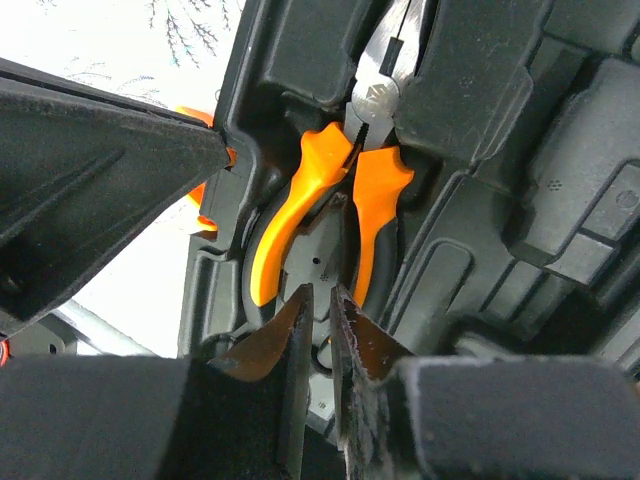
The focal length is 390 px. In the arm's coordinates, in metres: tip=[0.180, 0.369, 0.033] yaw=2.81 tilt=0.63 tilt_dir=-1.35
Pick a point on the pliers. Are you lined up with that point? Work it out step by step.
Pliers: at (332, 150)
Going straight down, the gripper lands at: (330, 282)
Error right in the image ≈ 0.004 m
Error up in the image ≈ 0.053 m
Image right, in the arm's axes = (cos(yaw), sin(yaw)) = (cos(2.81), sin(2.81)) = (-0.946, 0.326)
Image up, in the arm's axes = (-sin(yaw), cos(yaw)) = (-0.326, -0.946)
Move = error right × image right + error up × image up = 0.004 × (-0.946, 0.326) + 0.053 × (-0.326, -0.946) = (-0.021, -0.049) m
Goal = tip + move = (0.180, 0.369) + (-0.021, -0.049) = (0.159, 0.320) m
Distance to move = √((-0.021)² + (-0.049)²) = 0.053 m
Lined up (within 0.02 m)? 0.053 ≥ 0.02, so no
